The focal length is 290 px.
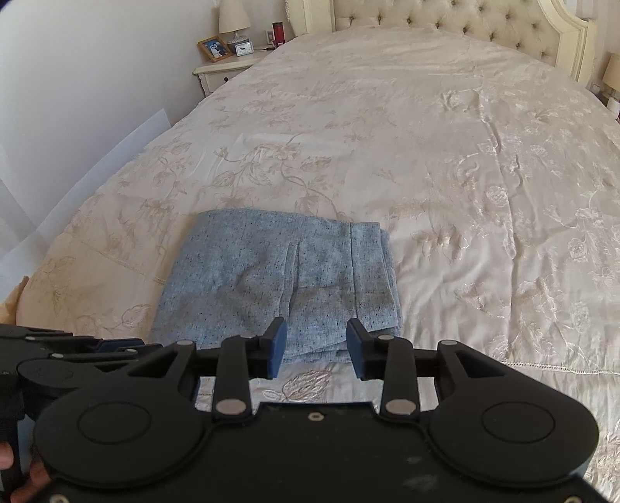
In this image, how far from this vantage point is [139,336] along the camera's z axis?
332 mm

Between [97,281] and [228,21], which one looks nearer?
[97,281]

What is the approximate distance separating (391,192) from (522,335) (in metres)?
0.300

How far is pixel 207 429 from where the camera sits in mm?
48

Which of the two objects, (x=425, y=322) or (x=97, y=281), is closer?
(x=425, y=322)

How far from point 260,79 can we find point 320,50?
0.407 meters

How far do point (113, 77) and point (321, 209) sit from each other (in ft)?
4.706

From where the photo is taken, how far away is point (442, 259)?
1.209 ft

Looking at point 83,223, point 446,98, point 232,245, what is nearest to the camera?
point 232,245

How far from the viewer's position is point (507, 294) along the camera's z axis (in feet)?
1.075

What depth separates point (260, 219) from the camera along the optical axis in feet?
1.279

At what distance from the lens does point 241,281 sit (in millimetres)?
349

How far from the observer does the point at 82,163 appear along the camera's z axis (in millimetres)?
1009

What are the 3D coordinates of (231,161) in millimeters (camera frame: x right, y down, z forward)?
(-177, -191, 549)

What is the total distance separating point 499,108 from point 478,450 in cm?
96.4

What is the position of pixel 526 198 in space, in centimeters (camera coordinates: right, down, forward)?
(40.0, -10.7, 43.4)

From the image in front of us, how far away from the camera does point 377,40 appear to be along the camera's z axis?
1061 mm
